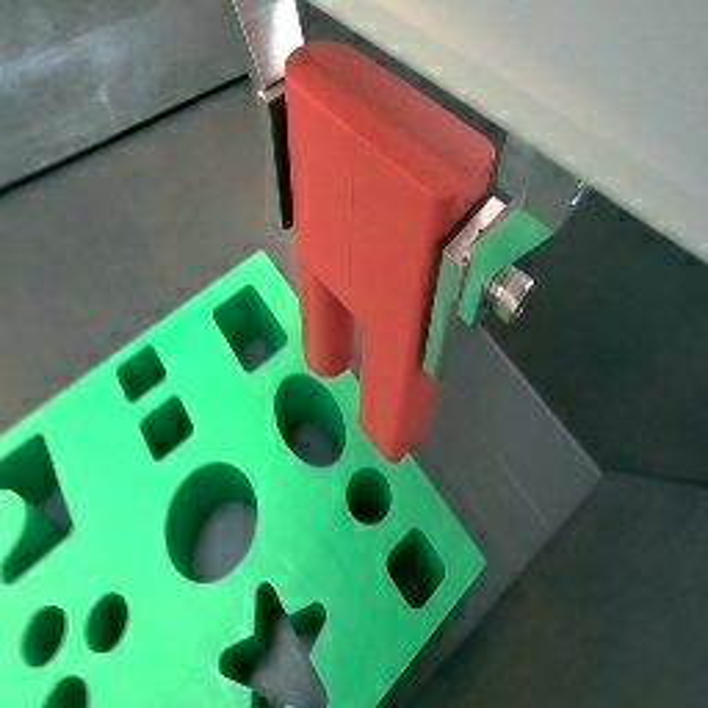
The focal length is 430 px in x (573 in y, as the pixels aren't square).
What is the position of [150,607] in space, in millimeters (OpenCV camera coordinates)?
(-103, 101, 226)

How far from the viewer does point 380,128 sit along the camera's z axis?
0.362ft

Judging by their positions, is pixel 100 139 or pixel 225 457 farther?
pixel 100 139

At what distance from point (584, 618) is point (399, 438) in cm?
15.0

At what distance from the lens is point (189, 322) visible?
12.04 inches

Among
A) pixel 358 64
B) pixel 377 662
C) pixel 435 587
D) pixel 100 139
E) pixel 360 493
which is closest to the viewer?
pixel 358 64

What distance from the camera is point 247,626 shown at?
22.3 cm

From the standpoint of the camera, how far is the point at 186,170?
451 millimetres

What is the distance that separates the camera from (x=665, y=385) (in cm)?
25.9

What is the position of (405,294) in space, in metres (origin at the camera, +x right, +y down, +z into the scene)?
(0.017, -0.013, 0.123)

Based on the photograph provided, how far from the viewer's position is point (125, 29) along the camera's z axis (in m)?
0.465

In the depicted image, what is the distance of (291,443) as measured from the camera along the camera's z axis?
318 millimetres

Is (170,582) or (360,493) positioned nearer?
(170,582)

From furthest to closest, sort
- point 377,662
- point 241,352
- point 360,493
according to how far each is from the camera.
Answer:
point 241,352
point 360,493
point 377,662

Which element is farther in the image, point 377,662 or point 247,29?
point 377,662

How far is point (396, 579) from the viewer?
0.919 feet

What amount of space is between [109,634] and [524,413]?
29.8 centimetres

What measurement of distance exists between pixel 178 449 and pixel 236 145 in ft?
0.975

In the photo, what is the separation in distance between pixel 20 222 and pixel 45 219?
2.3cm

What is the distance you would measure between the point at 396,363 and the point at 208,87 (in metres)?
0.467

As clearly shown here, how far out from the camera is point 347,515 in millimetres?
248

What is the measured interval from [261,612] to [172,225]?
0.294 meters

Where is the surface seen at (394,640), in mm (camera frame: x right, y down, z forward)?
(25, 110, 221)
